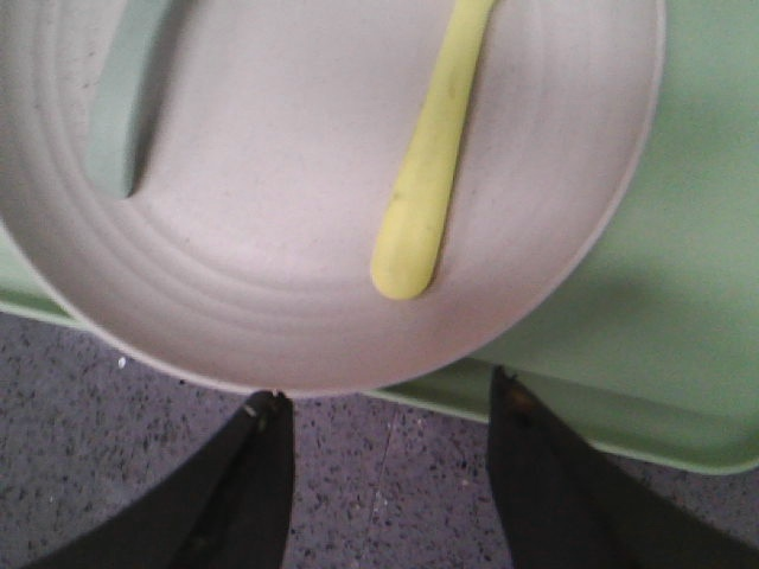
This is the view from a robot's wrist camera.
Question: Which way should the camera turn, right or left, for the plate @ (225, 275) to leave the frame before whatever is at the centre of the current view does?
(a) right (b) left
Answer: (a)

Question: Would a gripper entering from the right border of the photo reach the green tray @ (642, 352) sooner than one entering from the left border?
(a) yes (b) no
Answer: (a)

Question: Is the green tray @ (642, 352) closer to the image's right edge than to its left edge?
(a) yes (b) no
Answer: (a)

